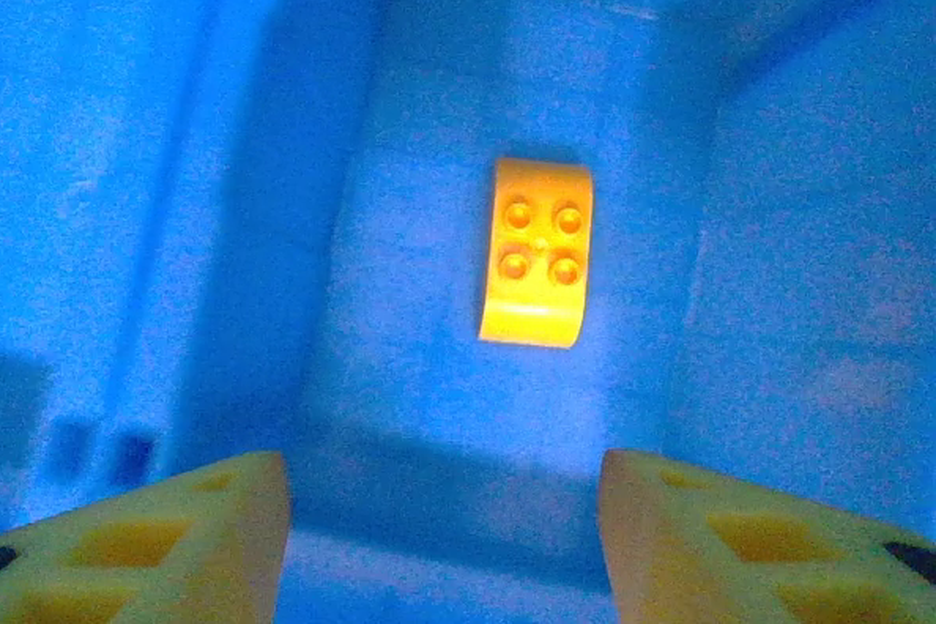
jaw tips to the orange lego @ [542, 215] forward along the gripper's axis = 11.3 cm
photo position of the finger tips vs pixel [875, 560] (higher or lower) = Higher
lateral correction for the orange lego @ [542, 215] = Right
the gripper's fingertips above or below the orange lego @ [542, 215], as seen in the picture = Below
